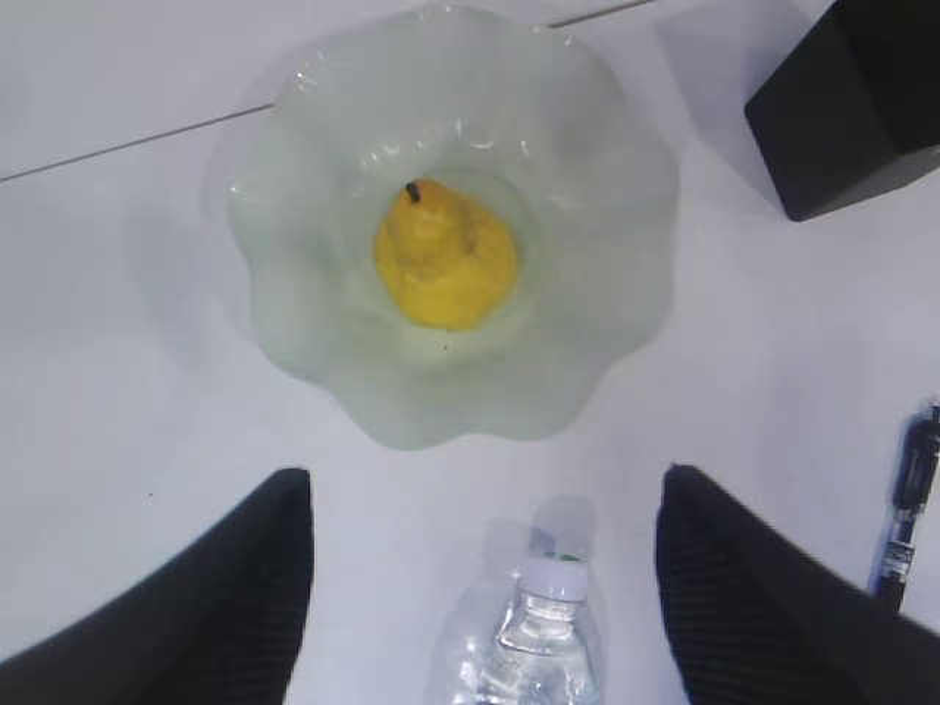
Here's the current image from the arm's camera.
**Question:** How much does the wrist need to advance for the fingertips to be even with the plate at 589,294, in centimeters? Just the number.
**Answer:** 25.6

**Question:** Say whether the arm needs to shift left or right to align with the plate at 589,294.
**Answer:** right

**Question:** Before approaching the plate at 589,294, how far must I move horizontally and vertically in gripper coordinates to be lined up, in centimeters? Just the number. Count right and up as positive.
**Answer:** (5.8, -4.5)

